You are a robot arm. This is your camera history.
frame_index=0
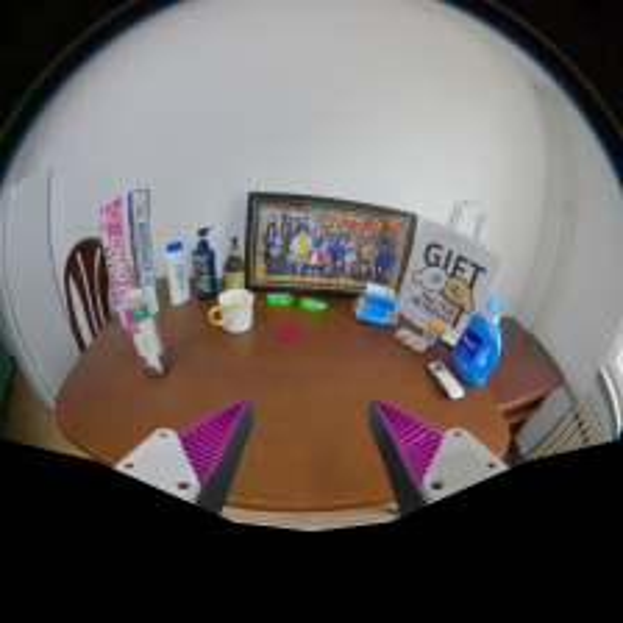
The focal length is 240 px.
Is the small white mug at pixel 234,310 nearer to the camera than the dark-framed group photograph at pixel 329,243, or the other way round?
The small white mug.
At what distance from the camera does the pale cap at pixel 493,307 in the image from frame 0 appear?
49.1cm.
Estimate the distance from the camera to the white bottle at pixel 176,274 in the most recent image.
66.5cm.
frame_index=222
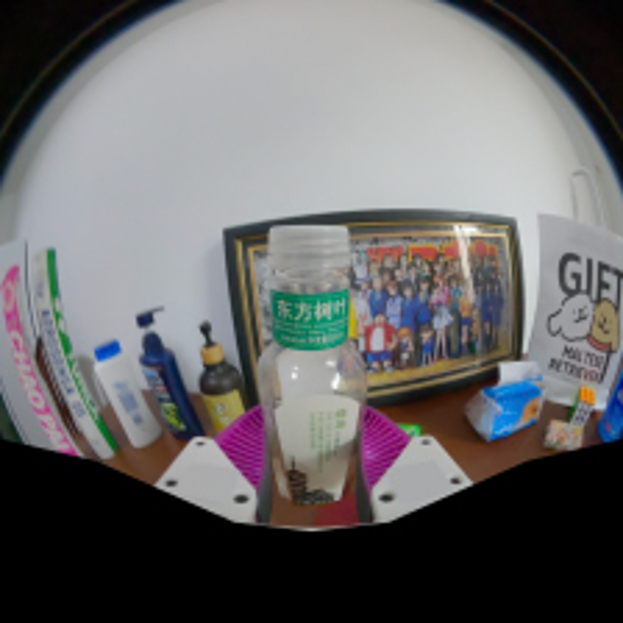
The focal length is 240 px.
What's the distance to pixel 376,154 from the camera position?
40.4cm.
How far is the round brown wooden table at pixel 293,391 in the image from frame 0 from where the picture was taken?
49.9cm.
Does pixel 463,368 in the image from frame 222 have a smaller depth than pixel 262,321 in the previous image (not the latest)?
Yes.
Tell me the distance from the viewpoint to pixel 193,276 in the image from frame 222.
45.1cm.
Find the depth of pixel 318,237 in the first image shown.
80.3cm.
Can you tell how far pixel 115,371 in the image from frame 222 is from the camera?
28.5cm.
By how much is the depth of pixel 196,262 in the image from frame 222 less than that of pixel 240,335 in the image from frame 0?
19.0cm.
